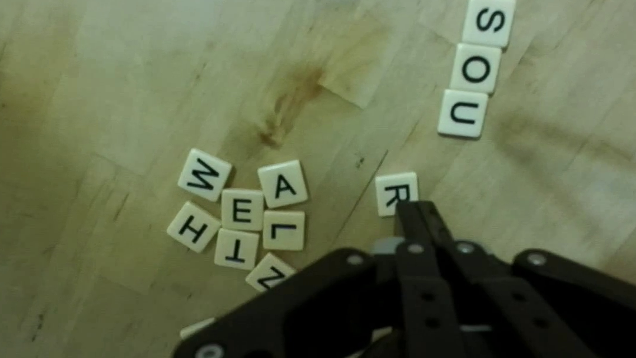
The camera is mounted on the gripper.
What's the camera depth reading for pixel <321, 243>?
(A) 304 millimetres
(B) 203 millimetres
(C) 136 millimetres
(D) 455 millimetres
(B)
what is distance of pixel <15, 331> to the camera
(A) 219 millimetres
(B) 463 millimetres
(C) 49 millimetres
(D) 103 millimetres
(A)
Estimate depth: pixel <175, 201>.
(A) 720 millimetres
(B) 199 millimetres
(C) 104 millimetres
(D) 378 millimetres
(B)
